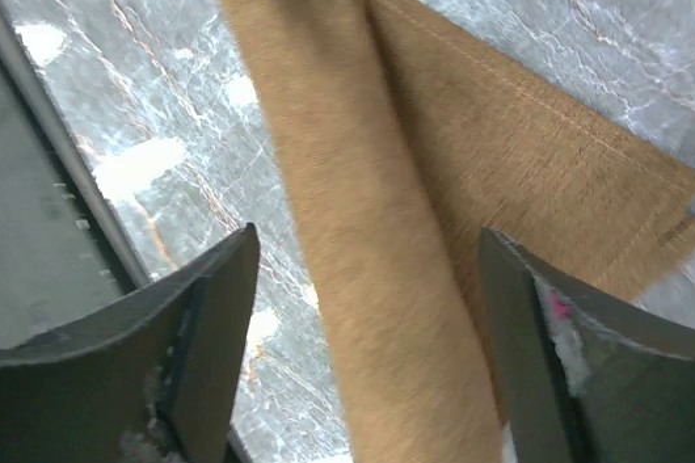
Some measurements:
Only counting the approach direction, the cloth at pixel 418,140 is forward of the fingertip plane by 8 cm.
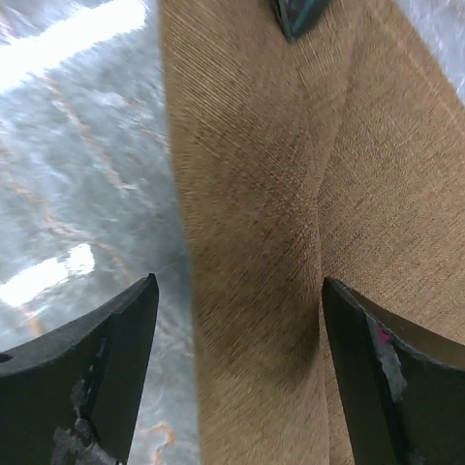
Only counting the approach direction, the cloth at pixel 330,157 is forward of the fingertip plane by 4 cm.
